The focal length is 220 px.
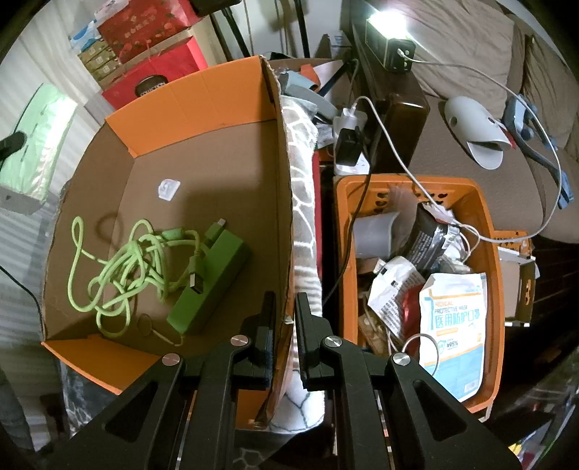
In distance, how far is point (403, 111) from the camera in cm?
27.4

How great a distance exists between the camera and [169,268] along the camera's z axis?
208 millimetres

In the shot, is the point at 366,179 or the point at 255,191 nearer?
the point at 255,191

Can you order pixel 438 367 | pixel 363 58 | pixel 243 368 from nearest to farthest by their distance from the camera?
pixel 243 368 → pixel 438 367 → pixel 363 58

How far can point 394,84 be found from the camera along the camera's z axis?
28.6cm

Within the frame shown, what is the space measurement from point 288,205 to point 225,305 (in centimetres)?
11.8

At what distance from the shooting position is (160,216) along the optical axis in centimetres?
23.4

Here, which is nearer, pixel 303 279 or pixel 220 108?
pixel 303 279

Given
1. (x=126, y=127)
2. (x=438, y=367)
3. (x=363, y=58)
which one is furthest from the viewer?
(x=363, y=58)

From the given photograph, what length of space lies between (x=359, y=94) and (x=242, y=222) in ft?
1.497

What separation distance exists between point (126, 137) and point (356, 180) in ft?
1.123

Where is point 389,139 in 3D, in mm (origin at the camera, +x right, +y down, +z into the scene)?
(153, -147, 274)

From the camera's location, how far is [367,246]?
10.62 inches

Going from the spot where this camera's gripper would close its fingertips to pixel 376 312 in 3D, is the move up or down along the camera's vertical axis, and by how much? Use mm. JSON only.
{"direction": "down", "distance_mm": 47}

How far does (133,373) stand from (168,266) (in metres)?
0.116

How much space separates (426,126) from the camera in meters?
0.437

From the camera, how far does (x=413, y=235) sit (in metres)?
0.241

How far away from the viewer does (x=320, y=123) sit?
489mm

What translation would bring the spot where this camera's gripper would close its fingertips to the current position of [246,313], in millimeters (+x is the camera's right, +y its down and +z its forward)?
(-33, 26, 52)

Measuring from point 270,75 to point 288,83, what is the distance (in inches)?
17.18

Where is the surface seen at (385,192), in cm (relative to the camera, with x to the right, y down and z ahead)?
(14.5, -6.9, 29.3)

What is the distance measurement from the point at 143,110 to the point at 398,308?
404mm

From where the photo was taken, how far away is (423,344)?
0.597ft

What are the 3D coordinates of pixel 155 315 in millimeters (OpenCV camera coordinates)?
(-133, 78, 192)

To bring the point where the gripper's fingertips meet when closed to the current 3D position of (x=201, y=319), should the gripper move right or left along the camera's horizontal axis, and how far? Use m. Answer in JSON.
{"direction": "left", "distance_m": 0.071}

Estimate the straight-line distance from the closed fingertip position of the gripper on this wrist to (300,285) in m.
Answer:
0.055
